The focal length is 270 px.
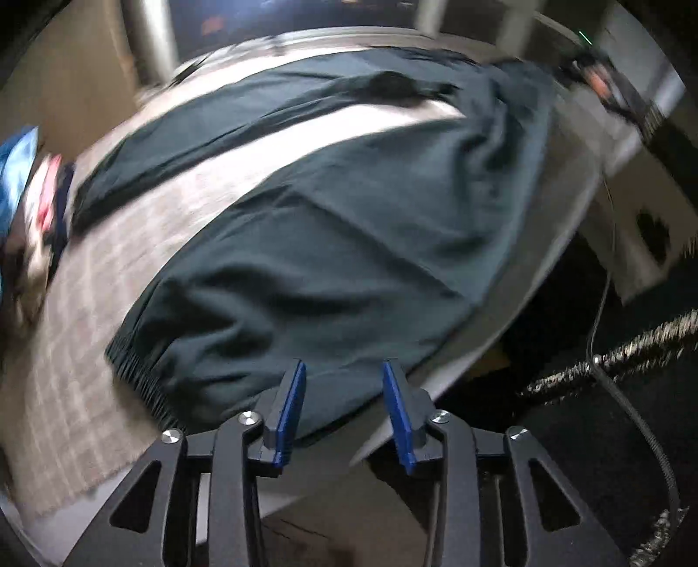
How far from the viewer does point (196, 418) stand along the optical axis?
5.67 inches

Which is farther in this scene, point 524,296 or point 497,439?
point 524,296

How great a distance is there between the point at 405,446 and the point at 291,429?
0.04 m

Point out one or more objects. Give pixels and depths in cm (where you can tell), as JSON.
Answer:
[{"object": "dark trousers", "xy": [331, 243], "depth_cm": 20.5}, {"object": "checked cloth", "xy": [87, 314]}]

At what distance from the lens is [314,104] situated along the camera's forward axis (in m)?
0.30

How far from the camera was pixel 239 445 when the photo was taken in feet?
0.21

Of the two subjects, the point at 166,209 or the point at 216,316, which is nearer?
the point at 216,316

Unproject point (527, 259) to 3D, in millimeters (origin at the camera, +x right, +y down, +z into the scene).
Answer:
(190, -39, 235)

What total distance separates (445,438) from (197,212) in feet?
0.89

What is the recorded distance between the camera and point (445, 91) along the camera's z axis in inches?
13.67

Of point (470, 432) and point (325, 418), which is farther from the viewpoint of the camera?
point (325, 418)

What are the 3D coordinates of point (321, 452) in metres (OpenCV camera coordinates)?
(-0.017, 0.106, 0.161)

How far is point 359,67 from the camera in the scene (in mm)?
364

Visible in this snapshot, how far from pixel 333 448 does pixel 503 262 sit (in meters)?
0.21

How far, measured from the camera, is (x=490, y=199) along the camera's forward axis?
24.9 cm

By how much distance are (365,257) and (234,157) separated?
199mm

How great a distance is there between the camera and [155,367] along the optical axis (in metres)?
0.15

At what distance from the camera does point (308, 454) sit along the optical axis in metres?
0.16
